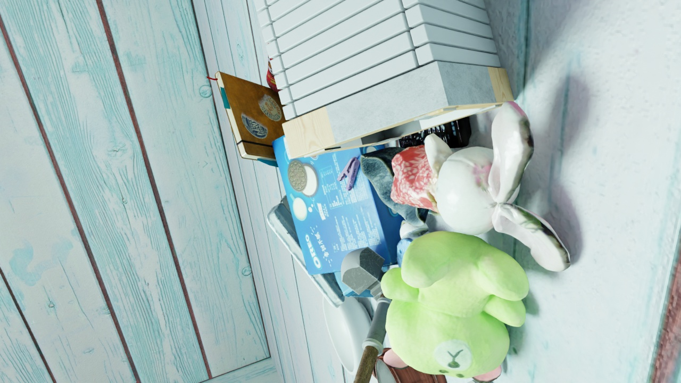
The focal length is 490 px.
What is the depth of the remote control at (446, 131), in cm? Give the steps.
Edges: (398, 145), (470, 124)
Actual size across the view ~ 8.5 cm
Size in pixels = sqrt((470 - 398)**2 + (145 - 124)**2) = 75 px
Distance from the camera = focal length * actual size / size in pixels = 490 * 8.5 / 75 = 55.5 cm
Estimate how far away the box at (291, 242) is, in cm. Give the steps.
Edges: (274, 206), (336, 307)
Actual size across the view ~ 22.0 cm
Size in pixels = sqrt((336 - 274)**2 + (307 - 206)**2) = 119 px
Distance from the camera = focal length * actual size / size in pixels = 490 * 22.0 / 119 = 90.6 cm
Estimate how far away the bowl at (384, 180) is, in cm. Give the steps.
Edges: (385, 147), (416, 226)
Actual size across the view ~ 10.3 cm
Size in pixels = sqrt((416 - 385)**2 + (226 - 147)**2) = 85 px
Distance from the camera = focal length * actual size / size in pixels = 490 * 10.3 / 85 = 59.4 cm
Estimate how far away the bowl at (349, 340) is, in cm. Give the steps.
Edges: (340, 305), (355, 372)
Actual size across the view ~ 14.0 cm
Size in pixels = sqrt((355 - 340)**2 + (372 - 305)**2) = 69 px
Distance from the camera = focal length * actual size / size in pixels = 490 * 14.0 / 69 = 99.4 cm
